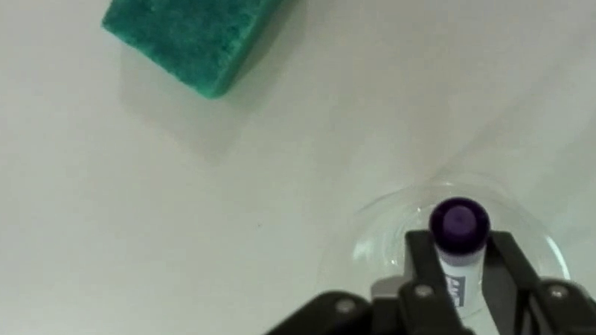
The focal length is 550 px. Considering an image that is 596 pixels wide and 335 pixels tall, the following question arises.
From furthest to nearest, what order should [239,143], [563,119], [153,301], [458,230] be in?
[153,301]
[239,143]
[563,119]
[458,230]

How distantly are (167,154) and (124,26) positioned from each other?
6.3 centimetres

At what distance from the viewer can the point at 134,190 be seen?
0.291 meters

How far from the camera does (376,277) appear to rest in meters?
0.269

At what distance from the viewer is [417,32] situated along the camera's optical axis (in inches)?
9.78

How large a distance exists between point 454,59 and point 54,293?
0.805ft

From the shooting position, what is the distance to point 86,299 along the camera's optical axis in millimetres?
308

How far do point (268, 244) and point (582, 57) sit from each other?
0.172 m

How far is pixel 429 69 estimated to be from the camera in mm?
249

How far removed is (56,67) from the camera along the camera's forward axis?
29.0 centimetres

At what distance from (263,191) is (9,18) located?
150mm

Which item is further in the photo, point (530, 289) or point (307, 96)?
point (307, 96)

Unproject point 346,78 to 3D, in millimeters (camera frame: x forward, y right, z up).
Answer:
(259, 23, 41)

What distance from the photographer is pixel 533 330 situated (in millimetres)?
120

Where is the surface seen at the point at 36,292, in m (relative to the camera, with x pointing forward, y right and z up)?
(0.314, -0.143, -0.070)

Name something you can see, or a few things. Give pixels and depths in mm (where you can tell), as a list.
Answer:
- clear plastic cup (556, 256)
- marker (460, 225): 157 mm

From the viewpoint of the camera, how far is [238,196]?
0.279 meters

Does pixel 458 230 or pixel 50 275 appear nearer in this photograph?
pixel 458 230
